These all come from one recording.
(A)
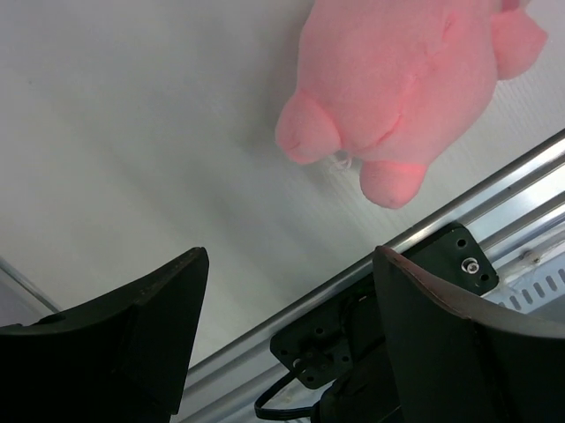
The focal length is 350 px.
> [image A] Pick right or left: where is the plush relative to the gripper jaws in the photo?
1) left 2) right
2) right
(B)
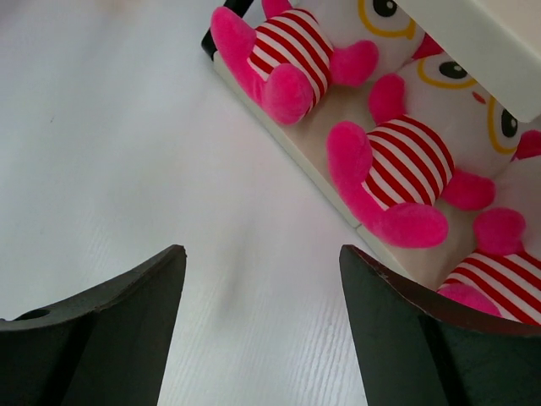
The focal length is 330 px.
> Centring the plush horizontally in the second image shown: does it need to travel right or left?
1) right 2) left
2) left
